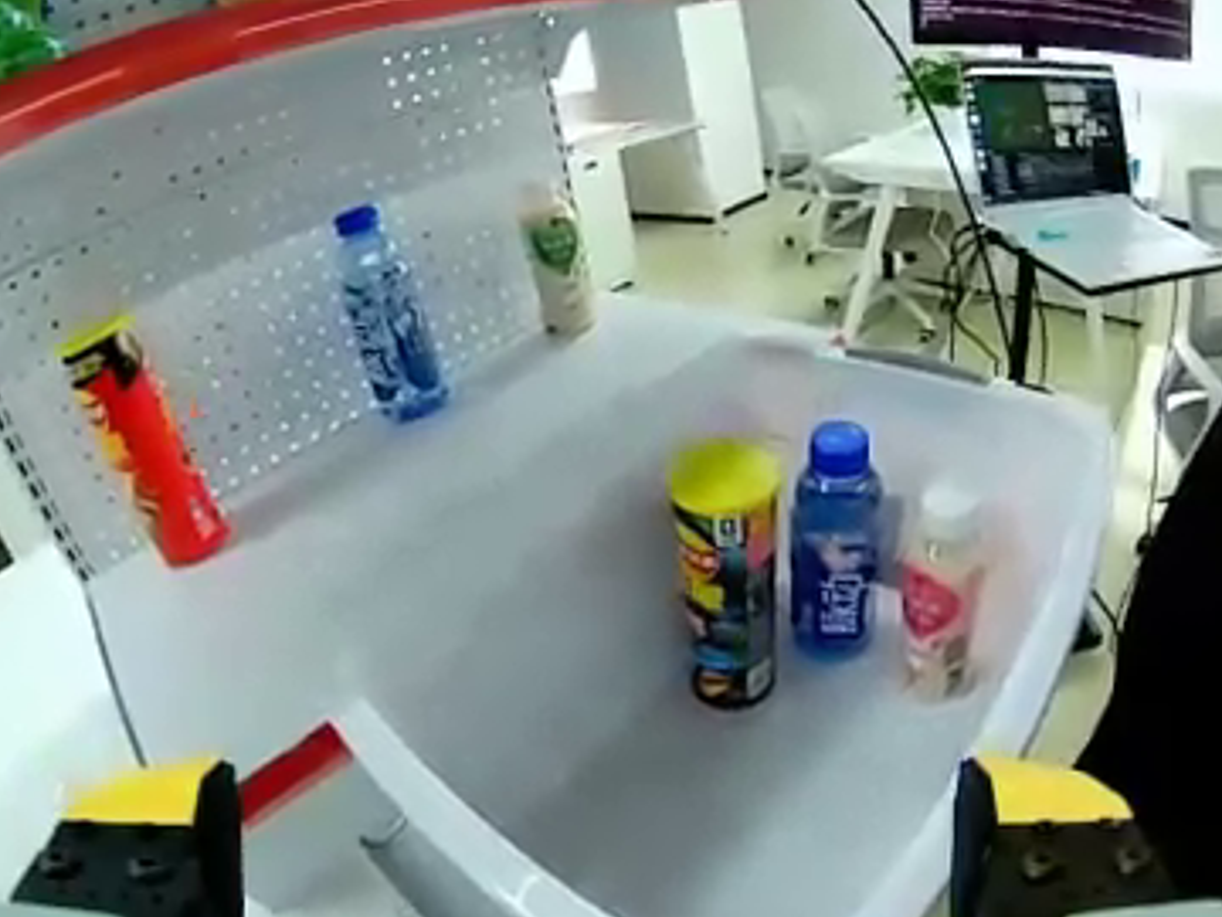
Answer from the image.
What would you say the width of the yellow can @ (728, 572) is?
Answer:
62 mm or so.
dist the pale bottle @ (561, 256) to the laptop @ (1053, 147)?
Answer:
Approximately 784 mm.
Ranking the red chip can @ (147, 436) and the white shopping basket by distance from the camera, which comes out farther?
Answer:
The red chip can is the more distant one.
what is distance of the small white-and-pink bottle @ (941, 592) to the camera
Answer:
I'd say 422 mm.
